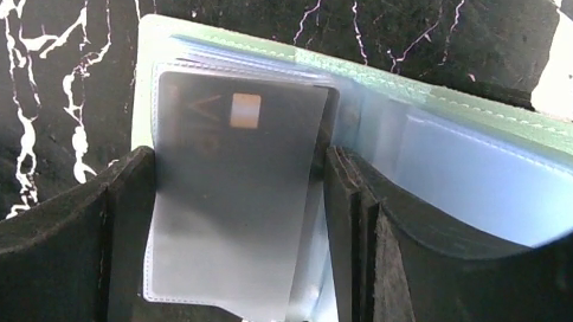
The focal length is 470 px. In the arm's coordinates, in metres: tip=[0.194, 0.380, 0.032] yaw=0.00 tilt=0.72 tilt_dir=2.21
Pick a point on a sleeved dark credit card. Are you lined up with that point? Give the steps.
Sleeved dark credit card: pixel (232, 223)
Going straight down, the gripper lands at: (241, 155)
Error right in the image ≈ -0.001 m
Error up in the image ≈ -0.022 m
Image right, in the arm's axes = (cos(yaw), sin(yaw)) = (cos(0.00), sin(0.00)) = (1.000, 0.000)
Image up, in the arm's axes = (-sin(yaw), cos(yaw)) = (0.000, 1.000)
Move = error right × image right + error up × image up = -0.001 × (1.000, 0.000) + (-0.022) × (0.000, 1.000) = (-0.001, -0.022) m
New position = tip + move = (0.194, 0.380) + (-0.001, -0.022) = (0.193, 0.358) m
Distance to move = √((-0.001)² + (-0.022)²) = 0.022 m
Lined up (within 0.02 m)? 0.022 ≥ 0.02, so no
